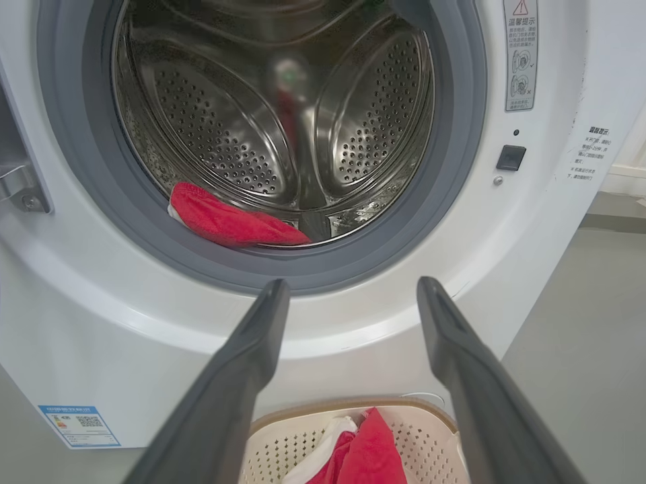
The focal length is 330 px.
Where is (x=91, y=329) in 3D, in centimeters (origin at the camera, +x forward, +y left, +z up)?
(34.0, 22.8, -8.7)

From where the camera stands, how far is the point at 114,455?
1.595 feet

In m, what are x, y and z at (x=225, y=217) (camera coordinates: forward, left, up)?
(0.365, 0.105, 0.026)

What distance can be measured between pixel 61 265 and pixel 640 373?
1017 millimetres

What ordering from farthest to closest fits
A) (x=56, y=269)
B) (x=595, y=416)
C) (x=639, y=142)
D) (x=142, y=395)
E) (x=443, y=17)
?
(x=639, y=142)
(x=595, y=416)
(x=142, y=395)
(x=56, y=269)
(x=443, y=17)

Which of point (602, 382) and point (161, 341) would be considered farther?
point (602, 382)

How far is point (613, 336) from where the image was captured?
0.714 m

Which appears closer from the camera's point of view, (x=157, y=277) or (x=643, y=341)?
(x=157, y=277)

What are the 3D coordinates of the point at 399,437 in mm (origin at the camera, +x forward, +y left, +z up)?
(460, -110, -280)

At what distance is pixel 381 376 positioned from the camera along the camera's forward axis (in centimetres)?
42.5

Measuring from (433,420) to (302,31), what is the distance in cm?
56.1

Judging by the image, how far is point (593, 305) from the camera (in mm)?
799

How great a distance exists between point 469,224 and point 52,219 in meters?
0.380

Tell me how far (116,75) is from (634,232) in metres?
1.639

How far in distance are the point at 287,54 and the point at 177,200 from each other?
0.274 metres

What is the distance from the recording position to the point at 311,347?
1.276 feet

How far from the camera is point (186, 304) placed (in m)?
0.354

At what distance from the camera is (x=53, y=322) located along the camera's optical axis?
332 mm

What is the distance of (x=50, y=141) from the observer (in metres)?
0.255

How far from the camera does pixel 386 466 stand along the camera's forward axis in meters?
0.347

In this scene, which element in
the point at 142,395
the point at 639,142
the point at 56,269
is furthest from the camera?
the point at 639,142

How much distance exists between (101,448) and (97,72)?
49.9 centimetres

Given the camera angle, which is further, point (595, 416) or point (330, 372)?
point (595, 416)
